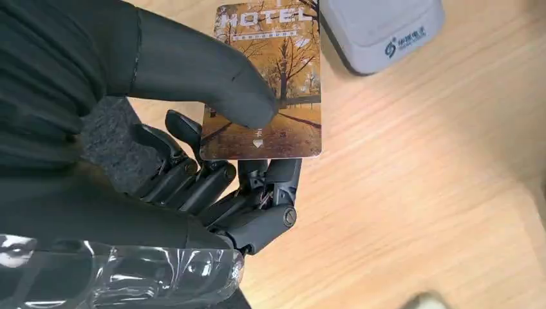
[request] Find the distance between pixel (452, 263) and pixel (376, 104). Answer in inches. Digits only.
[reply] 6.5
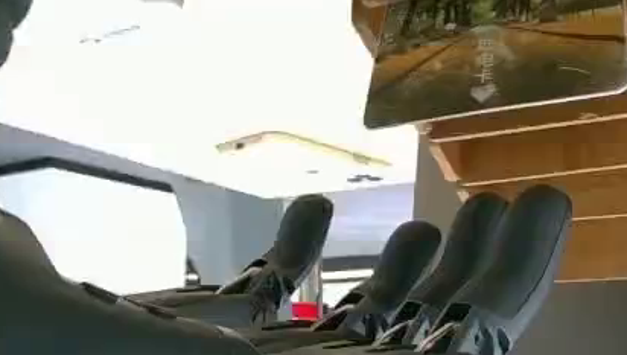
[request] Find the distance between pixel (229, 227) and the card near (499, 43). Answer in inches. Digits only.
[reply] 56.2
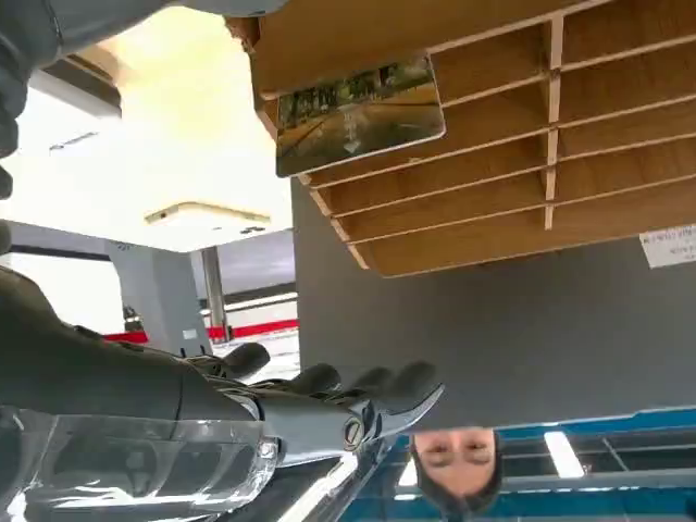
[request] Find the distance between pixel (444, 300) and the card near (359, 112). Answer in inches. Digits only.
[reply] 8.9
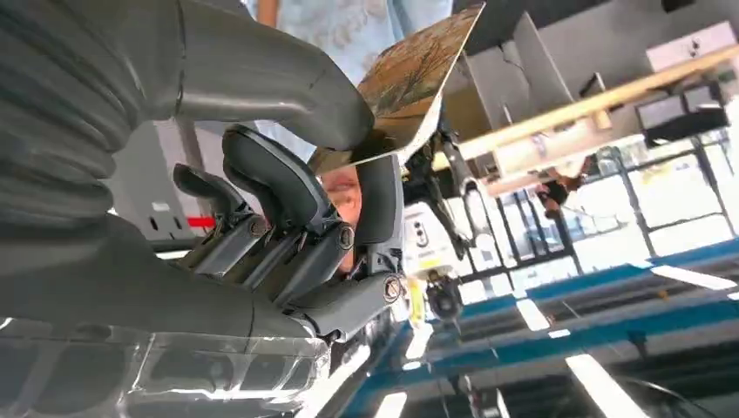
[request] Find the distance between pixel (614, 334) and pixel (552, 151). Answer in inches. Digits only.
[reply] 77.8
